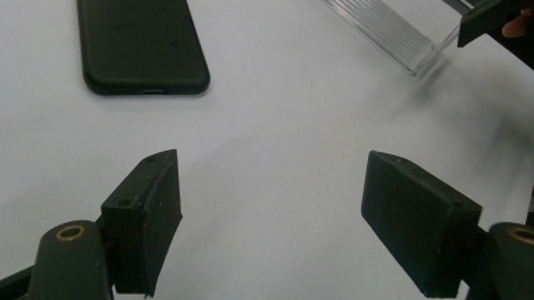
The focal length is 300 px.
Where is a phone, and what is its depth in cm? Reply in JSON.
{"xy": [141, 49], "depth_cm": 19.5}
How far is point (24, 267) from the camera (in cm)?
12.8
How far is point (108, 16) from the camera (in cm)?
19.9
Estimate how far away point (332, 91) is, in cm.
25.4
